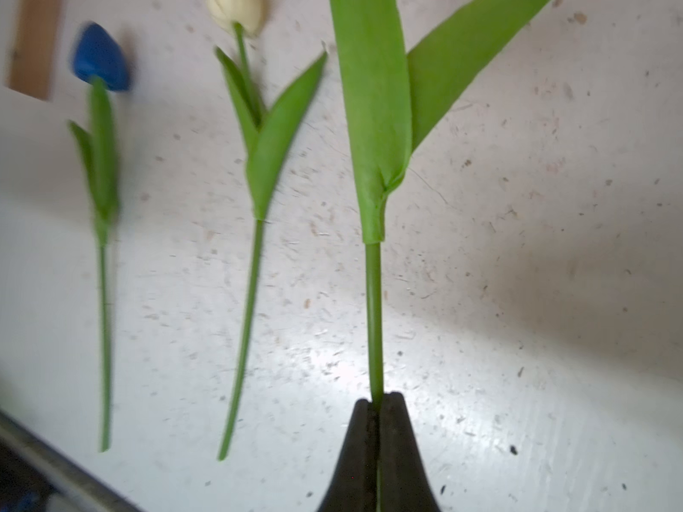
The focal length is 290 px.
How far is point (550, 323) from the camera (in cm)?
15.7
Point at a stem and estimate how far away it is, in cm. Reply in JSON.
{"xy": [260, 223], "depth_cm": 20.7}
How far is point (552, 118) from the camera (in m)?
0.159
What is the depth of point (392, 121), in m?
0.093
